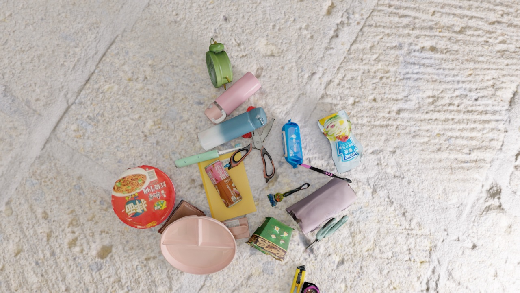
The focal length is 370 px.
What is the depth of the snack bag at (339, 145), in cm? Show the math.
Opposite edges: (331, 114), (354, 168)
Physical span parallel to the image plane ≈ 19.2 cm
Span in pixels = √((354 − 331)² + (168 − 114)²) = 59 px
Depth = focal length × physical span / span in pixels = 370 × 19.2 / 59 = 120.4 cm
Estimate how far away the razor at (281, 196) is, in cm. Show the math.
Opposite edges: (269, 201), (309, 184)
Physical span parallel to the image plane ≈ 14.1 cm
Span in pixels = √((309 − 269)² + (201 − 184)²) = 43 px
Depth = focal length × physical span / span in pixels = 370 × 14.1 / 43 = 121.3 cm
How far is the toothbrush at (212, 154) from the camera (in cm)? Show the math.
Opposite edges: (175, 164), (242, 146)
Physical span parallel to the image plane ≈ 22.1 cm
Span in pixels = √((242 − 175)² + (164 − 146)²) = 69 px
Depth = focal length × physical span / span in pixels = 370 × 22.1 / 69 = 118.5 cm
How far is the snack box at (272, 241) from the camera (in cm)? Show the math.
Opposite edges: (247, 240), (283, 260)
Physical span parallel to the image plane ≈ 12.7 cm
Span in pixels = √((283 − 247)² + (260 − 240)²) = 41 px
Depth = focal length × physical span / span in pixels = 370 × 12.7 / 41 = 114.6 cm
